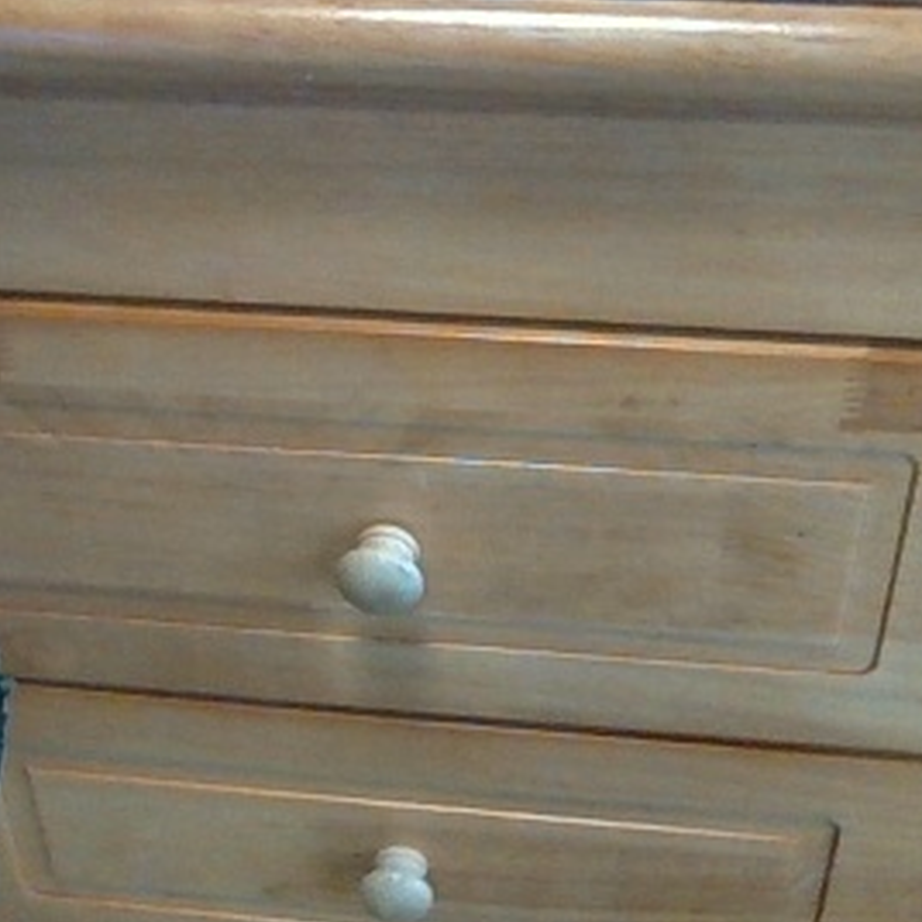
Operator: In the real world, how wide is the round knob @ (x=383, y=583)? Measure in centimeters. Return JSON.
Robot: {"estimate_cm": 2.6}
